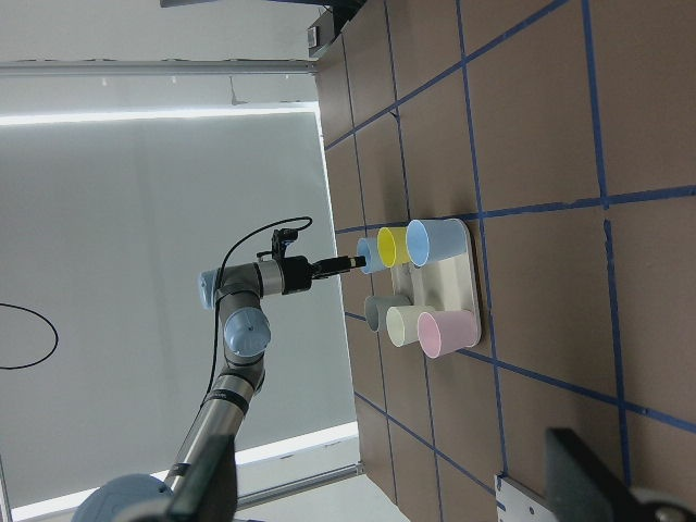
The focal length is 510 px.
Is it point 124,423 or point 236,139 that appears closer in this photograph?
point 124,423

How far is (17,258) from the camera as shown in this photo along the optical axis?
6.547 ft

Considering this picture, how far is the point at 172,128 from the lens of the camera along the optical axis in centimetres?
220.5

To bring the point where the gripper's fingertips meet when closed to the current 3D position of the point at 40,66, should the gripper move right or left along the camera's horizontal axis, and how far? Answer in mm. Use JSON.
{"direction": "left", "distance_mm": 766}

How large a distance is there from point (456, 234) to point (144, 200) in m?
1.714

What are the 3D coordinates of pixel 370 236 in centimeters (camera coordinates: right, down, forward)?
(5.0, -6.3, 121.6)

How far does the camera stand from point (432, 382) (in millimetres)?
1030

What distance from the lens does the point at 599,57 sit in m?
0.547

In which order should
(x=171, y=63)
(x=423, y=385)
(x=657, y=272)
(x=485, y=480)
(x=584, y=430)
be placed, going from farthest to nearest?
(x=171, y=63)
(x=423, y=385)
(x=485, y=480)
(x=584, y=430)
(x=657, y=272)

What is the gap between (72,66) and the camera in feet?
4.097

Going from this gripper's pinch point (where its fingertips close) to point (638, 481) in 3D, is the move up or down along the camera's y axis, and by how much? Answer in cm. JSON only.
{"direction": "down", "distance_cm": 19.6}

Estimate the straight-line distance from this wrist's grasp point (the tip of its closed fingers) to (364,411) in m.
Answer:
1.312

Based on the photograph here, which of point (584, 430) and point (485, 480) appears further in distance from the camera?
point (485, 480)

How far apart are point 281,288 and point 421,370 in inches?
14.18

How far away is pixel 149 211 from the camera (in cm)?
216.3

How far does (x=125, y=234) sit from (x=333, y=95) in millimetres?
1273

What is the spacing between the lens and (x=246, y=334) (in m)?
0.807

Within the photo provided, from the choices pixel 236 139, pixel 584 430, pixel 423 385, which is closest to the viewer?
pixel 584 430

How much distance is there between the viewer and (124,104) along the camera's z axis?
212.0 cm

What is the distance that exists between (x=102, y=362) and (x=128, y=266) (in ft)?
1.330

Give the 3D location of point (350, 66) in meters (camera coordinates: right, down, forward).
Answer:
(0.003, -0.451, 1.162)

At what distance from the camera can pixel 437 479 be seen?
1067 mm

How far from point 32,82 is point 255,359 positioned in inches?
37.67

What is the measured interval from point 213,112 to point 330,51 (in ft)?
3.787

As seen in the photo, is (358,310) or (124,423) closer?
(358,310)

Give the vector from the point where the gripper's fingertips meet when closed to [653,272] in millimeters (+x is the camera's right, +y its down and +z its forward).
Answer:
(306, -48, 368)

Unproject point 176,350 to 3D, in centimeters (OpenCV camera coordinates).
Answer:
(-74.1, 37.7, 216.6)
